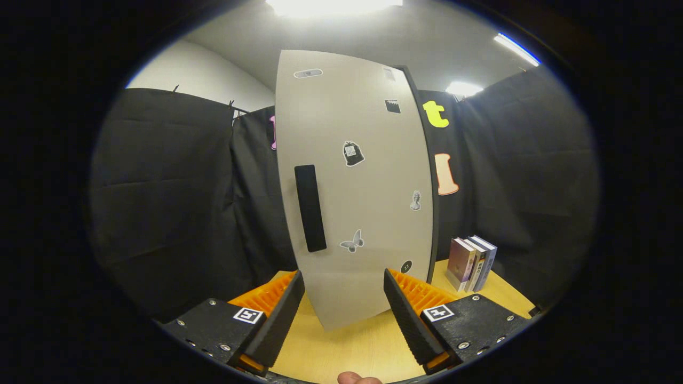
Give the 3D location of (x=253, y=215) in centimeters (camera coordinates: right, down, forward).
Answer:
(-54.8, 11.0, 92.4)

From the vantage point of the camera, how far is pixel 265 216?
93.2cm

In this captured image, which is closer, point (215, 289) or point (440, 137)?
point (215, 289)

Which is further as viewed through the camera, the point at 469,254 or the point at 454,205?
the point at 454,205

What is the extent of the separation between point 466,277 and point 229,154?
145.8 centimetres

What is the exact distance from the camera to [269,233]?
92.0 cm

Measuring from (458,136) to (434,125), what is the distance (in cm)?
18.5

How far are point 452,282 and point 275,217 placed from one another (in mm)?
966

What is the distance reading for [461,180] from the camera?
0.924 metres

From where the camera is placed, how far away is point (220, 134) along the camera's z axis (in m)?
0.875

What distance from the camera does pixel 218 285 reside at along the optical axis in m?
0.642

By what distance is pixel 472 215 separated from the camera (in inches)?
35.80

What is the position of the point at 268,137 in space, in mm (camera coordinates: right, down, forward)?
(-516, -466, 1018)

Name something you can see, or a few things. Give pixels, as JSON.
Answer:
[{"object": "light wooden tabletop", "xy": [347, 346]}, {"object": "butterfly", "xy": [354, 244]}]

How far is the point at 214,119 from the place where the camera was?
803 mm

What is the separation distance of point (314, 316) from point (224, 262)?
0.618 metres

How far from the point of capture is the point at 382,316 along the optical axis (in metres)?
0.465

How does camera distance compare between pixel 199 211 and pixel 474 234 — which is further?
pixel 474 234
